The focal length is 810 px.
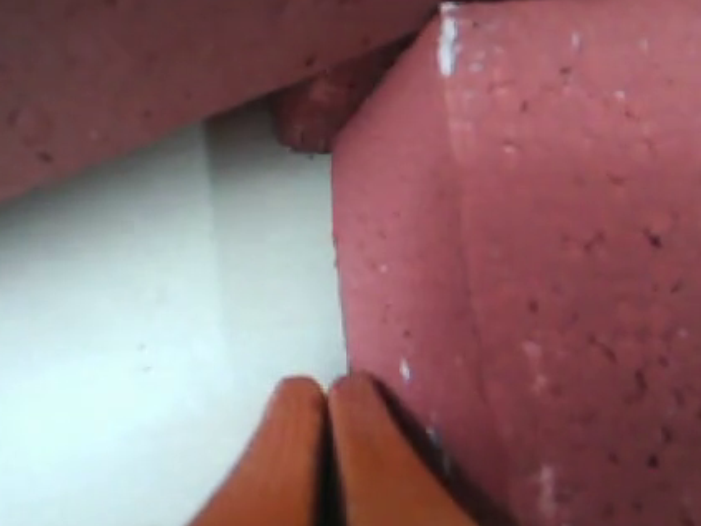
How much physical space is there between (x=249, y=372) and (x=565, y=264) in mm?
61

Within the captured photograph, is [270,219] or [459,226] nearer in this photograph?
[459,226]

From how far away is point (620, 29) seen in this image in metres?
0.103

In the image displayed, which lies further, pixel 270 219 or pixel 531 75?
pixel 270 219

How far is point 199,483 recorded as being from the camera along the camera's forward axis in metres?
0.131

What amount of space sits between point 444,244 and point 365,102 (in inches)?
1.38

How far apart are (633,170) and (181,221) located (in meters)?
0.075

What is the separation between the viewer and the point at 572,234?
96 millimetres

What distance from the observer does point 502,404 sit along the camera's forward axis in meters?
0.092

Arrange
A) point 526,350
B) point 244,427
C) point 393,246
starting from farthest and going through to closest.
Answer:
point 244,427 > point 393,246 > point 526,350

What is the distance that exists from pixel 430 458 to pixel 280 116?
0.063 metres

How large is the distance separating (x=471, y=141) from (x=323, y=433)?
3.9 cm

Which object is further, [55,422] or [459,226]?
[55,422]

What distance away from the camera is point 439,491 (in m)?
0.086

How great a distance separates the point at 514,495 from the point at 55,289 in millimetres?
79

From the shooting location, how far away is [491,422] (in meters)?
0.092

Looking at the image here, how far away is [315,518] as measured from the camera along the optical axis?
0.279 ft

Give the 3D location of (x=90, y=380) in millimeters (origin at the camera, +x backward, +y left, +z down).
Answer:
(-129, 41, 19)

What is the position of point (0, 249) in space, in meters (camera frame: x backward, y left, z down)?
(-0.129, 0.056, -0.002)

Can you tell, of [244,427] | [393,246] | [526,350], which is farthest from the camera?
[244,427]

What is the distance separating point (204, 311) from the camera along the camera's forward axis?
0.449ft

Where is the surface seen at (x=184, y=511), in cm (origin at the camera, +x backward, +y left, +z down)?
(-12.9, 2.6, 3.9)

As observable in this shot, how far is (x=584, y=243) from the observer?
9.6cm
